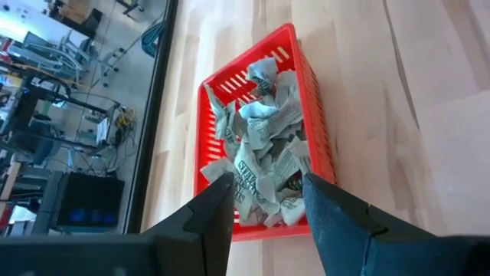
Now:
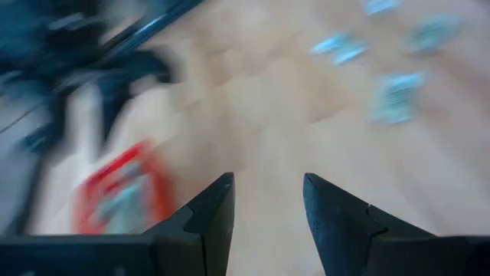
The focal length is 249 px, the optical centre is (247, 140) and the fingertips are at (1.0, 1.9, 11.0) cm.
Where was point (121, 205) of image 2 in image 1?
[248, 129]
